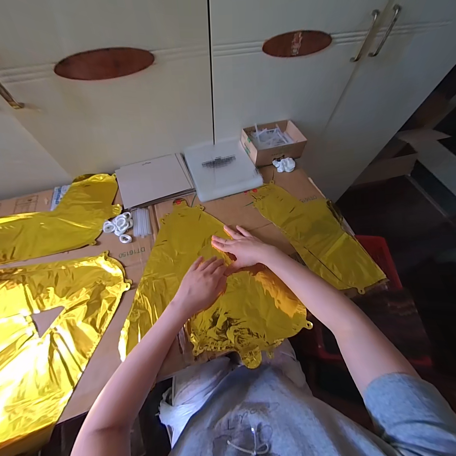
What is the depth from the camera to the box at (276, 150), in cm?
64.9
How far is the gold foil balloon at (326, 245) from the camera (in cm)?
53.9
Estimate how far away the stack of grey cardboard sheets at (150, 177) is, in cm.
58.5
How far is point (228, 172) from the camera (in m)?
0.62
